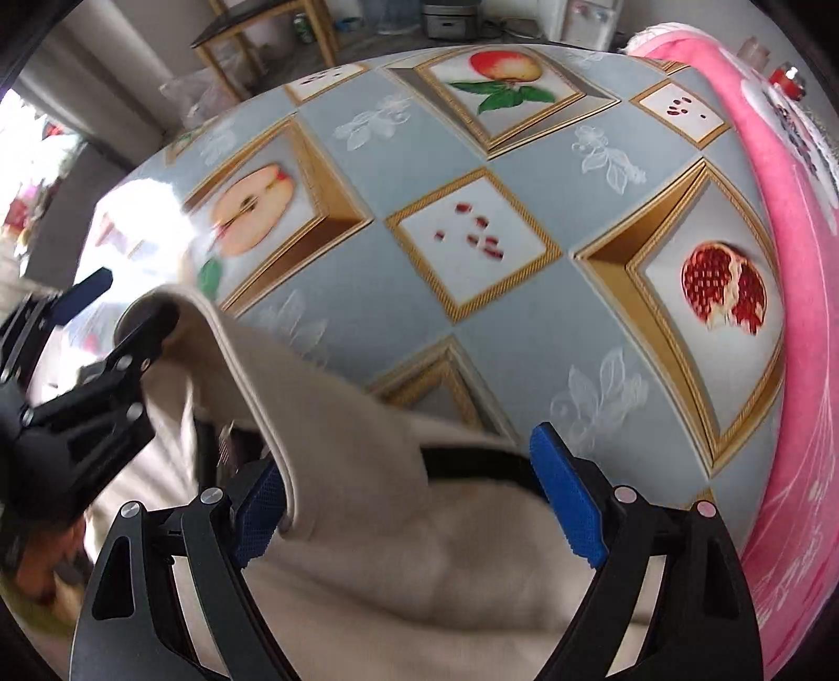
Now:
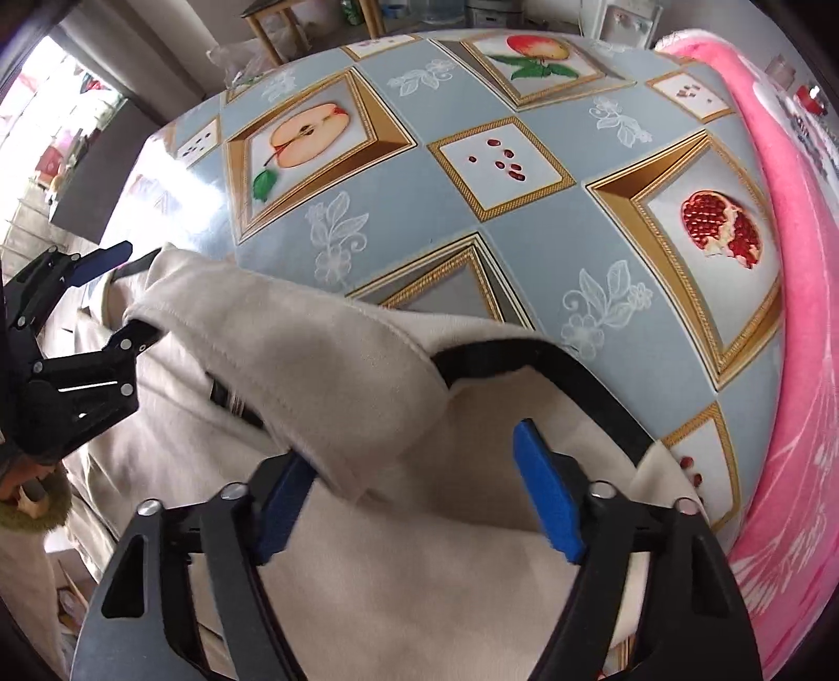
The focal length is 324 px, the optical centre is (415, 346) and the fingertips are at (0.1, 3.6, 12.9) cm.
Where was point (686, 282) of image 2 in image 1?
[685, 365]
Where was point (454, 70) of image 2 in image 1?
[411, 109]
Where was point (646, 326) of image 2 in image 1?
[640, 424]
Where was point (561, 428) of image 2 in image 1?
[542, 547]
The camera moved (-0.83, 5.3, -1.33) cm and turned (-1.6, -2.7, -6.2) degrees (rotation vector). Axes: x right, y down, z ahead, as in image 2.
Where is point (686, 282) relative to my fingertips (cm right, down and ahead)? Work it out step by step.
Match in image 1: (685, 365)
Lens distortion: too large to triangulate
Depth ≈ 12.0 cm
Right of the camera ≈ 13.9 cm
Down from the camera ≈ -3.3 cm
From the fingertips = (right, down, depth) - fingertips = (13.9, -3.3, 12.0) - (0.1, 3.6, 12.9) = (13.8, -6.9, -0.9) cm
Between the fingers? no
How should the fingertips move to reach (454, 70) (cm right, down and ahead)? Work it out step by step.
Match in image 1: (411, 109)
Lens distortion: too large to triangulate
Depth ≈ 18.4 cm
Right of the camera ≈ 3.1 cm
Down from the camera ≈ -21.7 cm
From the fingertips = (right, down, depth) - fingertips = (3.1, -21.7, 18.4) - (0.1, 3.6, 12.9) = (3.0, -25.3, 5.5) cm
Between the fingers? no
